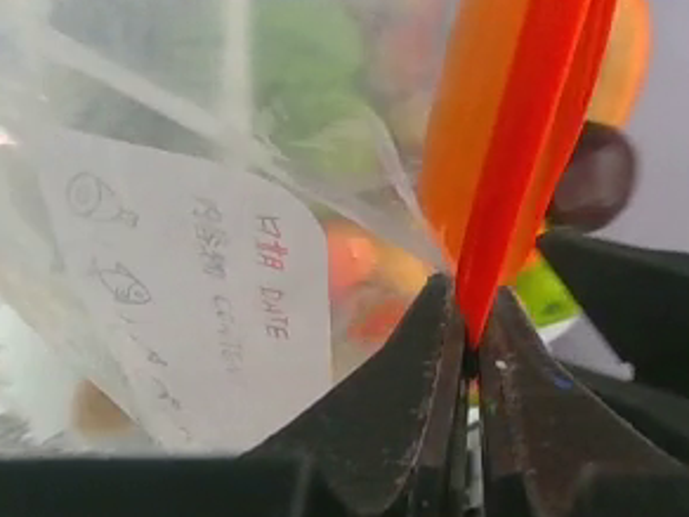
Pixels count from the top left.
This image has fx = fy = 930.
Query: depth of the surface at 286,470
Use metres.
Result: 0.035 metres
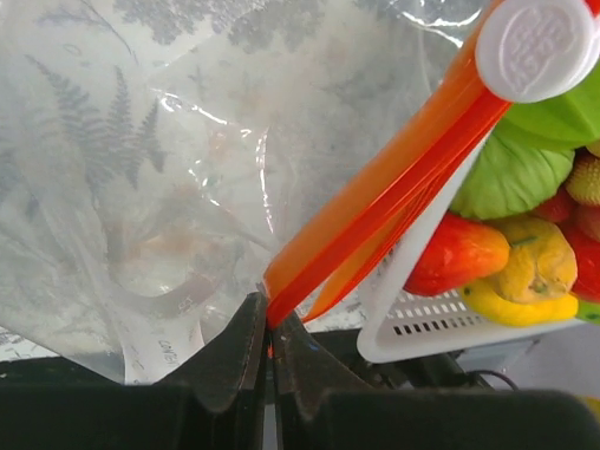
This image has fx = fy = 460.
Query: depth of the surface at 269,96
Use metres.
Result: 0.295 metres
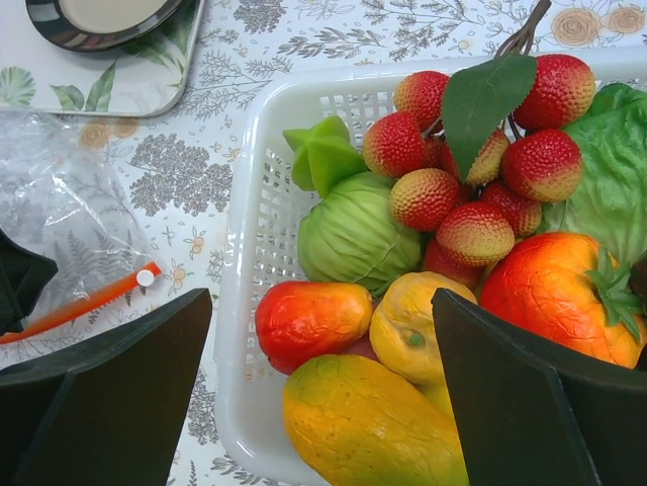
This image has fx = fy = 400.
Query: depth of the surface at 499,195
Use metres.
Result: 0.228 metres
